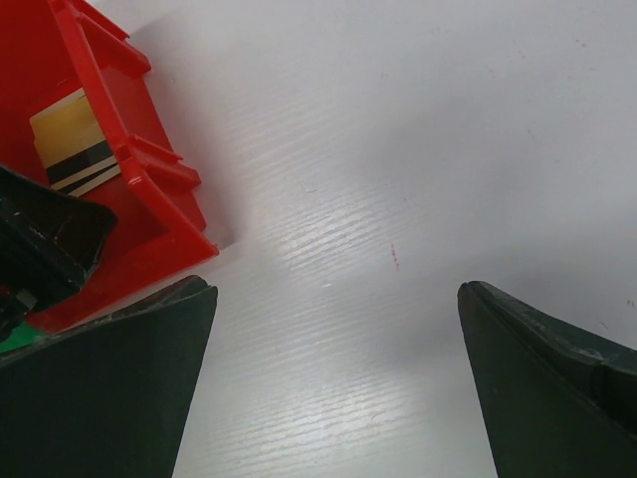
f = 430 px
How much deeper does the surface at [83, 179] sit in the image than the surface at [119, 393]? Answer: Roughly 9 inches farther from the camera.
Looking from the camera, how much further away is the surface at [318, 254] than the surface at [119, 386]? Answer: Roughly 7 inches.
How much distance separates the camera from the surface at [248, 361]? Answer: I'd estimate 11 inches.
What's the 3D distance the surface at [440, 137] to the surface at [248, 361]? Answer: 7 inches
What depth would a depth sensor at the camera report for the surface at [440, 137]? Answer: The surface at [440, 137] sits about 10 inches away.
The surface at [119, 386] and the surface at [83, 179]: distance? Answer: About 10 inches apart.
